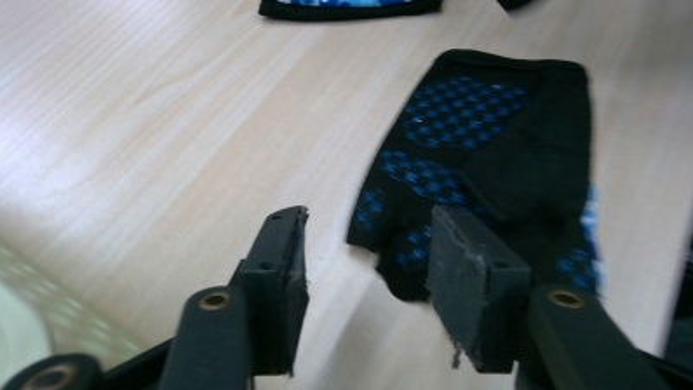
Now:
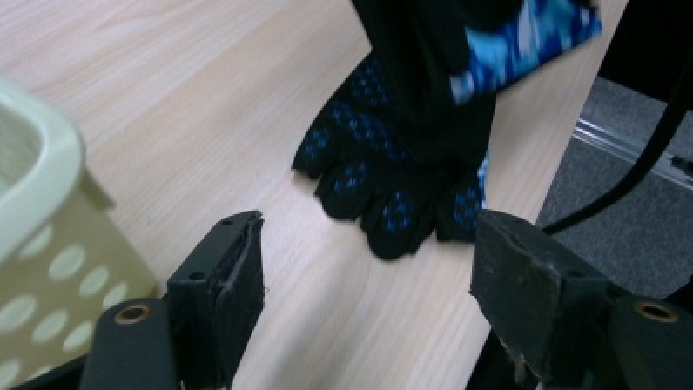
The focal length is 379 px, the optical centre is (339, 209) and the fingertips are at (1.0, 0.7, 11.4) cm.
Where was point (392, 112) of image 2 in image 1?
[458, 151]
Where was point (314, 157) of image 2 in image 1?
[370, 226]
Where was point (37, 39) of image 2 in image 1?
[82, 125]
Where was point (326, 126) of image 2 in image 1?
[379, 184]
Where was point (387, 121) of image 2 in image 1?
[453, 166]
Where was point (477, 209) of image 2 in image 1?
[589, 274]
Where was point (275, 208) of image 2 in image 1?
[333, 288]
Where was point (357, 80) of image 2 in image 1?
[410, 118]
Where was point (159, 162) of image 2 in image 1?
[202, 246]
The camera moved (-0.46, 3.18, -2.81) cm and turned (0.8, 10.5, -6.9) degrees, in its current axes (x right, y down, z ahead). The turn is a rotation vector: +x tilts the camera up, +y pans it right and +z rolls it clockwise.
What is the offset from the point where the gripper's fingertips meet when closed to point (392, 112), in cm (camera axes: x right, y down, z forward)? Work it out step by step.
Match in image 1: (458, 151)
Lens distortion: small
Corrected for the turn = (458, 151) rotated by (-0.8, -10.5, 6.9) degrees = (391, 169)
Parallax in y = 169 - 112 = 57 px
Pixels from centre = 169 - 209 = -40 px
Depth = (focal length * move down - pixels from centre * move ahead) / parallax = (379 * 3.18 - (-40) * (-2.81)) / 57 = (1205.22 - 112.4) / 57 = 1092.82 / 57 = 19.2 cm
Right of the camera = (x - centre x) * depth / focal length = (392 - 339) * 19.2 / 379 = 2.7 cm
Down from the camera = (y - centre y) * depth / focal length = (112 - 209) * 19.2 / 379 = -4.9 cm
Offset = (right, down, depth) - fingertips = (2.7, -4.9, 19.2) - (1.0, 0.7, 11.4) = (1.7, -5.6, 7.8) cm
Between the fingers? no
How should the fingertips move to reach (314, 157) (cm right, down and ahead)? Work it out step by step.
Match in image 1: (370, 226)
Lens distortion: small
Corrected for the turn = (370, 226) rotated by (-0.8, -10.5, 6.9) degrees = (298, 231)
Parallax in y = 231 - 157 = 74 px
Pixels from centre = 231 - 209 = 22 px
Depth = (focal length * move down - pixels from centre * move ahead) / parallax = (379 * 3.18 - 22 * (-2.81)) / 74 = (1205.22 - (-61.82)) / 74 = 1267.04 / 74 = 17.1 cm
Right of the camera = (x - centre x) * depth / focal length = (314 - 339) * 17.1 / 379 = -1.1 cm
Down from the camera = (y - centre y) * depth / focal length = (157 - 209) * 17.1 / 379 = -2.3 cm
Offset = (right, down, depth) - fingertips = (-1.1, -2.3, 17.1) - (1.0, 0.7, 11.4) = (-2.1, -3.0, 5.7) cm
Between the fingers? no
